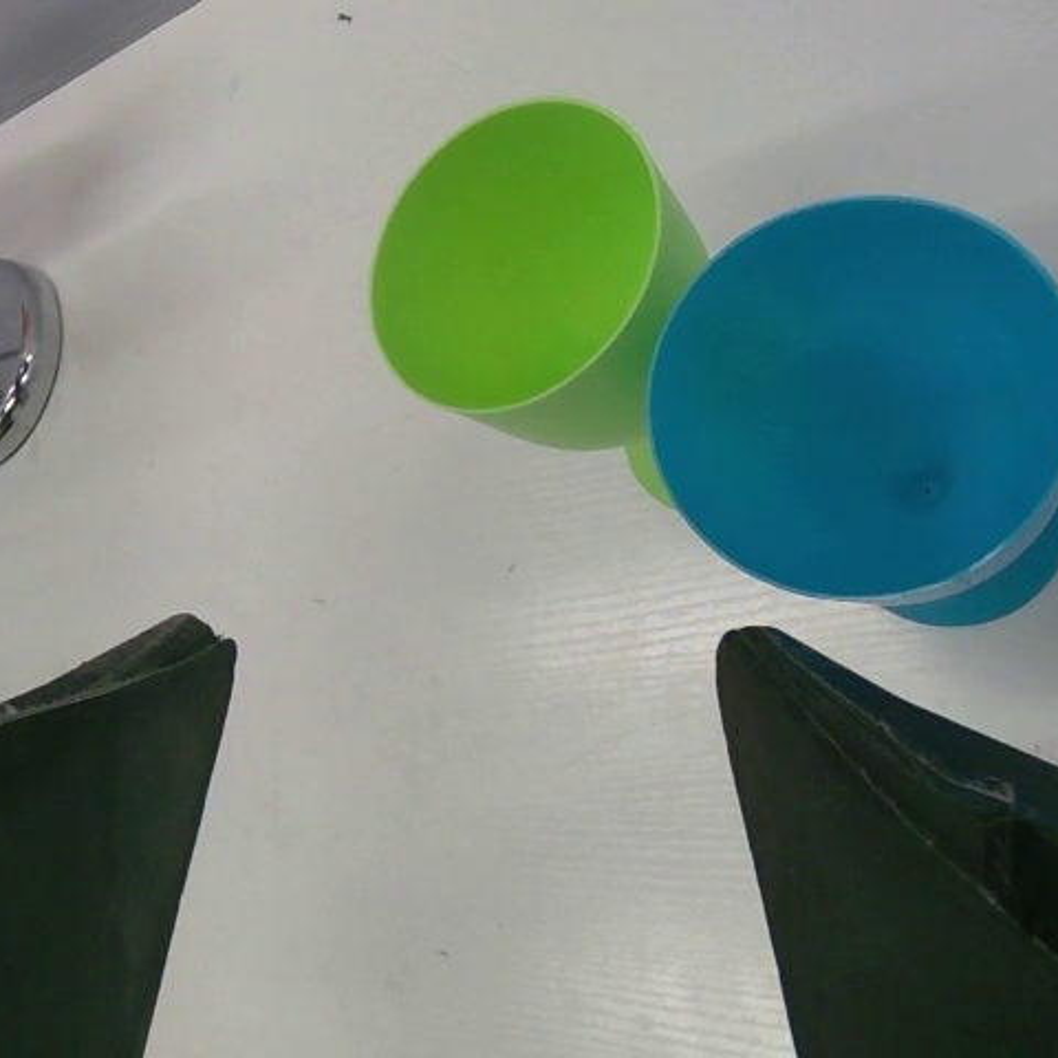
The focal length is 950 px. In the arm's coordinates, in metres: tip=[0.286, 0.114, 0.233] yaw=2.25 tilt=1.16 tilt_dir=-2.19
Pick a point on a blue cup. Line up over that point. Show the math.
Blue cup: at (873, 373)
Where the gripper would land: (817, 689)
Gap right in the picture ~ 0.043 m
Gap up in the picture ~ 0.079 m
Picture right, in the arm's axes = (cos(yaw), sin(yaw)) = (cos(2.25), sin(2.25)) = (-0.628, 0.778)
Picture up, in the arm's axes = (-sin(yaw), cos(yaw)) = (-0.778, -0.628)
Move = gap right * picture right + gap up * picture up = 0.043 * (-0.628, 0.778) + 0.079 * (-0.778, -0.628) = (-0.088, -0.016) m
Goal = tip + move = (0.286, 0.114) + (-0.088, -0.016) = (0.198, 0.098) m
Length of the move = sqrt((-0.088)**2 + (-0.016)**2) = 0.089 m
Lined up to begin with (within 0.02 m)? 0.089 >= 0.02, so no
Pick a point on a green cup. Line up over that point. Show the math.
Green cup: at (543, 254)
Where the gripper would land: (817, 689)
Gap right in the picture ~ -0.040 m
Gap up in the picture ~ 0.122 m
Picture right, in the arm's axes = (cos(yaw), sin(yaw)) = (cos(2.25), sin(2.25)) = (-0.628, 0.778)
Picture up, in the arm's axes = (-sin(yaw), cos(yaw)) = (-0.778, -0.628)
Move = gap right * picture right + gap up * picture up = -0.040 * (-0.628, 0.778) + 0.122 * (-0.778, -0.628) = (-0.070, -0.108) m
Goal = tip + move = (0.286, 0.114) + (-0.070, -0.108) = (0.216, 0.006) m
Length of the move = sqrt((-0.070)**2 + (-0.108)**2) = 0.129 m
Lined up to begin with (within 0.02 m)? 0.129 >= 0.02, so no
